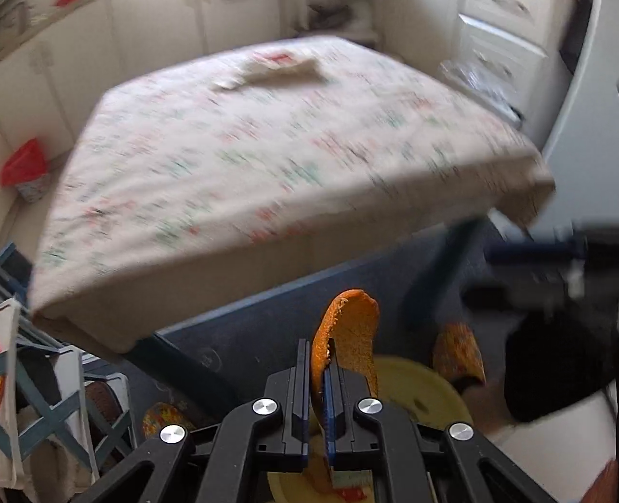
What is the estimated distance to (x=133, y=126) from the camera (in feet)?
0.965

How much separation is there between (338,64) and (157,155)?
30.6 centimetres

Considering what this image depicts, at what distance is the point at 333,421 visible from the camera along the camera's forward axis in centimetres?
7.1

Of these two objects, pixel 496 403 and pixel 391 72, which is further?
pixel 391 72

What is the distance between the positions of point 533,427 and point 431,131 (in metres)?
0.623

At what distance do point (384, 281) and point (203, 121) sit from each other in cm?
50.2

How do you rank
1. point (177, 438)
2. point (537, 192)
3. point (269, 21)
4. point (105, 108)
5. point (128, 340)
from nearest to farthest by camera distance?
point (177, 438), point (128, 340), point (537, 192), point (105, 108), point (269, 21)

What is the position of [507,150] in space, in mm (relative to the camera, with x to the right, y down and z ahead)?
(195, -104, 234)

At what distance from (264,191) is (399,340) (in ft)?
1.553

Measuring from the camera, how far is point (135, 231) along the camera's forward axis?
17.5 centimetres

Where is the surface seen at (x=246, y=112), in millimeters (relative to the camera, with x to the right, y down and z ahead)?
(-66, -148, 286)

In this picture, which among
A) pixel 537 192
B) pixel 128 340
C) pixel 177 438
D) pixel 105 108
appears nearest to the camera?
pixel 177 438

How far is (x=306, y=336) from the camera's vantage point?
1.872ft

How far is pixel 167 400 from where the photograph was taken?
0.480 m

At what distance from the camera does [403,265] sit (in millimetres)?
671

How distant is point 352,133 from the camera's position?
0.244 m

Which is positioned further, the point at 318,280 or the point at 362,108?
the point at 318,280

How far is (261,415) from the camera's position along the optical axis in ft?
0.233

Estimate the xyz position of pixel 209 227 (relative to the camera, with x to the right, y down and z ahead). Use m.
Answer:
(-0.061, -0.015, 0.175)

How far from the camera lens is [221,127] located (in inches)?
10.49

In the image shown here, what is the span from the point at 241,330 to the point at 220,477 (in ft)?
1.829

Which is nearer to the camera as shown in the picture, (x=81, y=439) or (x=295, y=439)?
(x=295, y=439)

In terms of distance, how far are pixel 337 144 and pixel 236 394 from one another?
18.50 inches
